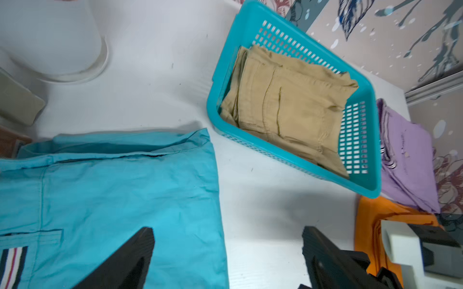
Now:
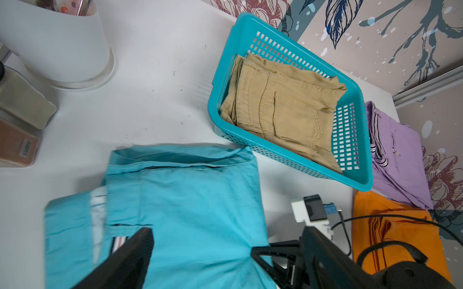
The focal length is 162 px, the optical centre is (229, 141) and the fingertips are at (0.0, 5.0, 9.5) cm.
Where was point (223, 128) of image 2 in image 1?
[220, 128]
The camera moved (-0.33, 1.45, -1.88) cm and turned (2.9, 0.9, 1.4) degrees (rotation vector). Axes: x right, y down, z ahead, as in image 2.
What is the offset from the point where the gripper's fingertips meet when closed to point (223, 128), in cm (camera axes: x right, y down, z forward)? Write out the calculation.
In image 1: (220, 128)
Lens distortion: small
Without the rotation = (220, 128) rotated by (-2.9, -0.9, -1.4) degrees = (217, 136)
Shift in y = 136 − 128 = 8 px, too small to triangulate
Estimated depth ≈ 23.2 cm
Right of the camera ≈ -0.8 cm
Down from the camera ≈ -1.7 cm
From the fingertips = (right, down, depth) − fingertips = (-0.8, -1.7, 23.2) − (0.0, 5.0, 9.5) = (-0.8, -6.7, 13.7) cm
Between the fingers? no
